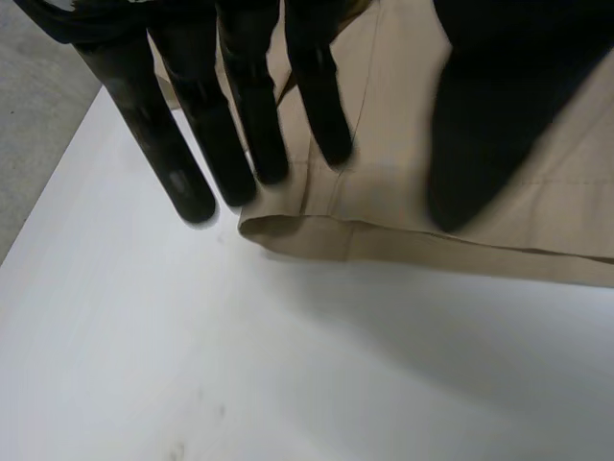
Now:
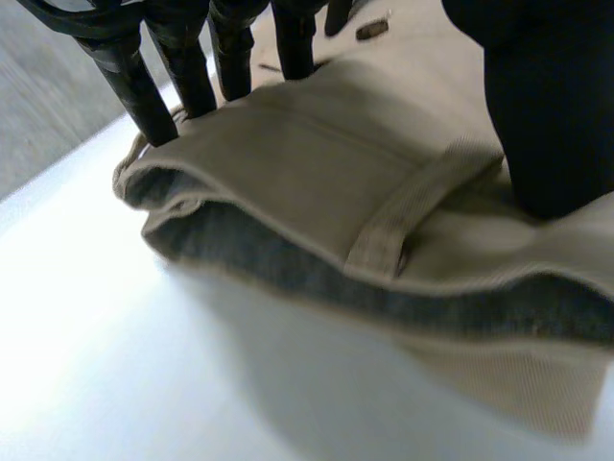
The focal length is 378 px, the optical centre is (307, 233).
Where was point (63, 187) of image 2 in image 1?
[99, 140]
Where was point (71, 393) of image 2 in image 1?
[183, 240]
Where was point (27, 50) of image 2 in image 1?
[20, 38]
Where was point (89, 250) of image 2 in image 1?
[147, 171]
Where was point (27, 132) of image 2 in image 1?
[49, 107]
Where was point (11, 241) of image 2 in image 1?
[85, 187]
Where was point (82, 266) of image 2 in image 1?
[148, 182]
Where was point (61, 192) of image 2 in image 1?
[100, 144]
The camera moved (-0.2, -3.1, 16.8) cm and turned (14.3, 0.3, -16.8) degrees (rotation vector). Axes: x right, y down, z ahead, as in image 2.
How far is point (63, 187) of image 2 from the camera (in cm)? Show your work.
In image 1: (99, 140)
Lens distortion: small
Corrected for the turn = (99, 140) rotated by (-14.3, -0.3, 16.8) degrees = (127, 181)
Shift in x = 127 − 63 = 64 px
Pixels from centre = 127 − 307 = -180 px
Depth = (focal length × move right − pixels from centre × move ahead) ÷ shift = (378 × (-0.2) − (-180) × 16.8) ÷ 64 = (-75.6 − (-3024)) ÷ 64 = 2948.4 ÷ 64 = 46.1 cm
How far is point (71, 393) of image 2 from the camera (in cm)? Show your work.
In image 1: (183, 240)
Lens distortion: small
Corrected for the turn = (183, 240) rotated by (-14.3, -0.3, 16.8) degrees = (167, 297)
Shift in x = 167 − 71 = 96 px
Pixels from centre = 167 − 307 = -140 px
Depth = (focal length × move right − pixels from centre × move ahead) ÷ shift = (378 × (-0.2) − (-140) × 16.8) ÷ 96 = (-75.6 − (-2352)) ÷ 96 = 2276.4 ÷ 96 = 23.7 cm
